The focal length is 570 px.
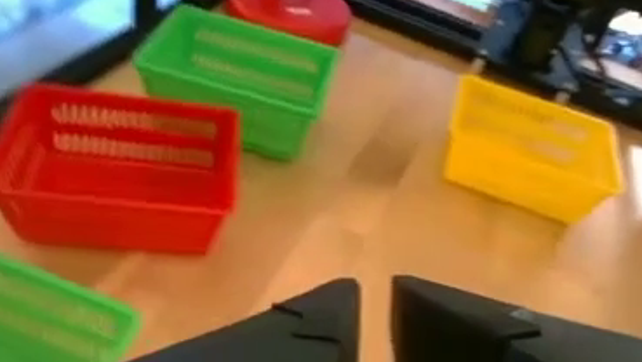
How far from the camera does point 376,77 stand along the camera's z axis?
2.100ft

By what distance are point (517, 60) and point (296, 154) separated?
0.356 meters

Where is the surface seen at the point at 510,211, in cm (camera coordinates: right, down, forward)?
(17.2, 2.8, 51.0)

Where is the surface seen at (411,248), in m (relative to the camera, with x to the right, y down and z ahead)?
(0.071, 0.053, 0.443)

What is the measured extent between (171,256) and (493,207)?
28.6cm

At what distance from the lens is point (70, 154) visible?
0.440 m

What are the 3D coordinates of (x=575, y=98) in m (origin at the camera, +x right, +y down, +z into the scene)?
(0.307, -0.099, 0.686)

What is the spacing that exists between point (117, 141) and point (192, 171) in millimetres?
62

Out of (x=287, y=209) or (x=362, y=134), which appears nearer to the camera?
(x=287, y=209)

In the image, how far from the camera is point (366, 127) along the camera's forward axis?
0.560 meters

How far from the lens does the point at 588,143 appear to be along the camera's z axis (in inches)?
21.81

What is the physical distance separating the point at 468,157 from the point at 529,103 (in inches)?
4.39

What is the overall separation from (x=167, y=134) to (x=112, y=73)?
0.137 m

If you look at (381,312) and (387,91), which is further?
(387,91)

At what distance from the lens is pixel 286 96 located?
550 millimetres

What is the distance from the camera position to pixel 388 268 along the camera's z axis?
419 mm

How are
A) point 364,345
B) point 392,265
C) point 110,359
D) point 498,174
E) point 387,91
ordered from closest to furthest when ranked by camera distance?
point 110,359
point 364,345
point 392,265
point 498,174
point 387,91

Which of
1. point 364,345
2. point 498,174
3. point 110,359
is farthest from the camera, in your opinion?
point 498,174

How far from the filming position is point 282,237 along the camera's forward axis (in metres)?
0.422

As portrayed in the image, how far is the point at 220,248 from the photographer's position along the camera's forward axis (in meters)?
0.402

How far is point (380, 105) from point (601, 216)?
0.795 feet

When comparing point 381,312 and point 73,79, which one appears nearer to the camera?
point 381,312

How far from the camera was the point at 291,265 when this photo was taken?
1.322 feet
